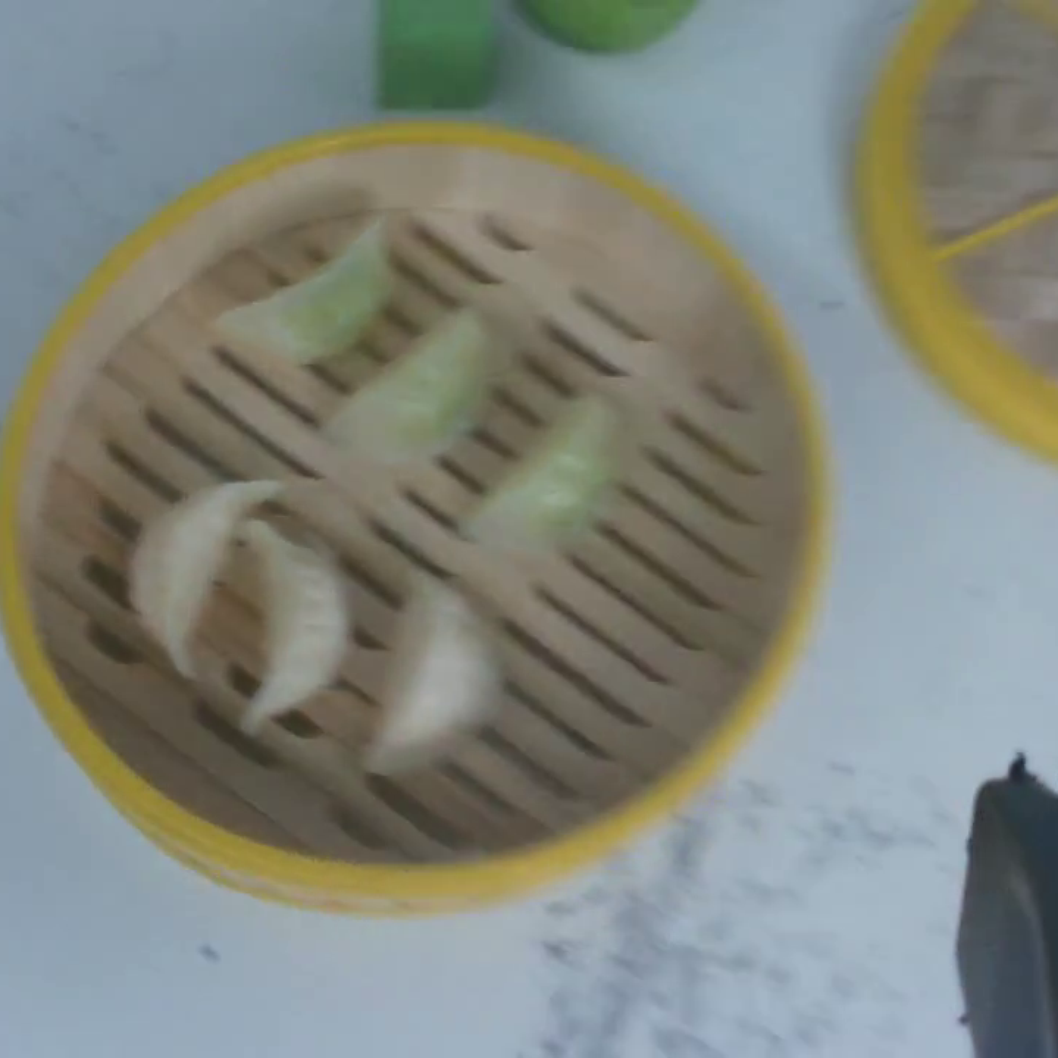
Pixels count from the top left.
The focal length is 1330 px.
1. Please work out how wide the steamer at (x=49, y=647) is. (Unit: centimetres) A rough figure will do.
23 centimetres
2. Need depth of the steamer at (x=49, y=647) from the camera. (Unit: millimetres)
368 millimetres
